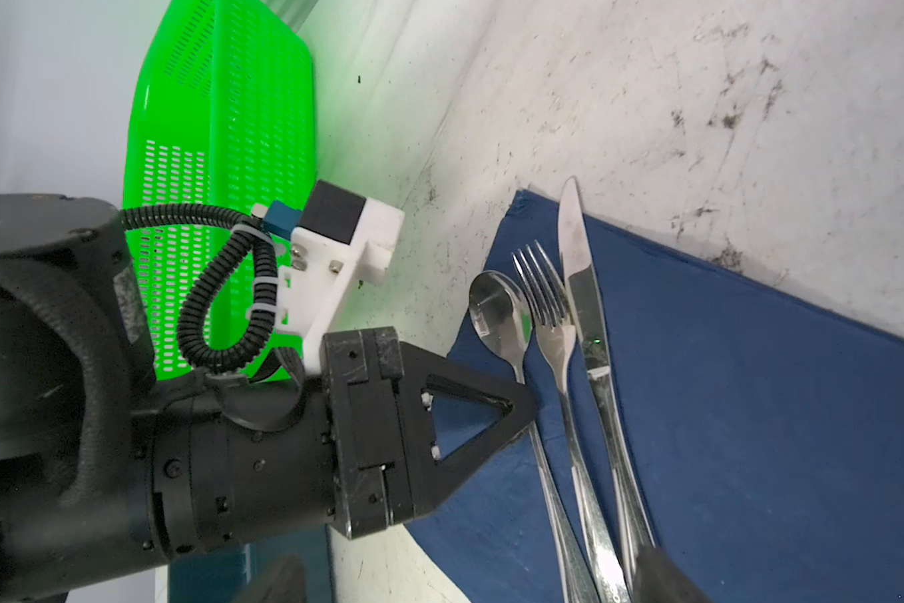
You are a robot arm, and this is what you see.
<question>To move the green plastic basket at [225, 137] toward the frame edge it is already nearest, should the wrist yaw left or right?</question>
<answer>right</answer>
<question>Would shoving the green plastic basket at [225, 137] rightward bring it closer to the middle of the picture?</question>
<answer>yes</answer>
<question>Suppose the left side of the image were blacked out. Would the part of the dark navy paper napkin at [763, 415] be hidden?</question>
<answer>no</answer>
